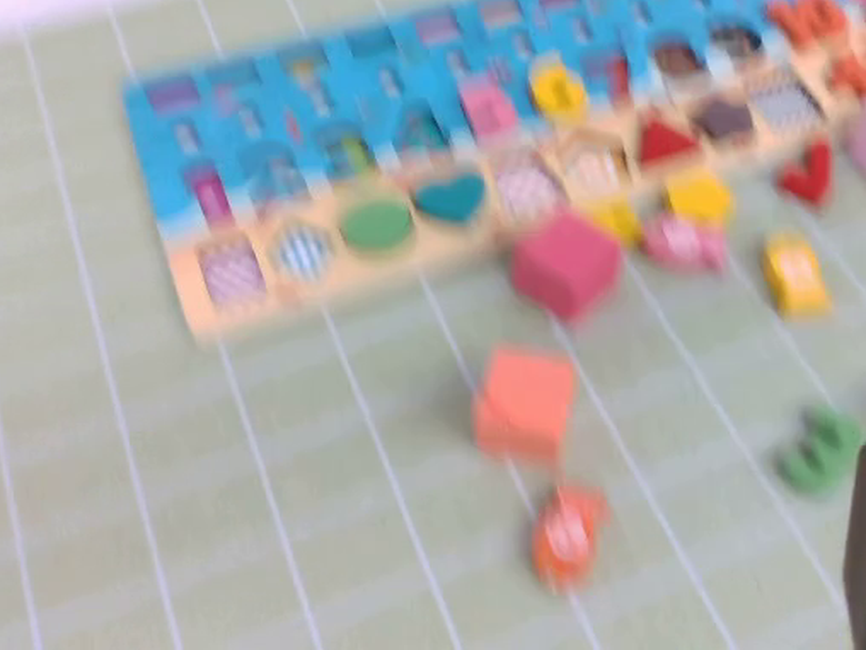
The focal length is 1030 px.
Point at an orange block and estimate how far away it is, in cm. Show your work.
Position in the image: (525, 401)
Edge pixels: (512, 455), (533, 351)
Apparent size = sqrt((533 - 512)^2 + (455 - 351)^2) = 106 px
True size ≈ 4.5 cm
Depth = focal length * true size / apparent size = 1030 * 4.5 / 106 = 43.7 cm
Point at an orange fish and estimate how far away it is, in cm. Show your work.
Position in the image: (563, 539)
Edge pixels: (551, 586), (580, 488)
Apparent size = sqrt((580 - 551)^2 + (586 - 488)^2) = 102 px
True size ≈ 4.0 cm
Depth = focal length * true size / apparent size = 1030 * 4.0 / 102 = 40.4 cm
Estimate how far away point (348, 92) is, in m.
0.569
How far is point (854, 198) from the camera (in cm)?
53.8
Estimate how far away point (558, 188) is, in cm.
53.2
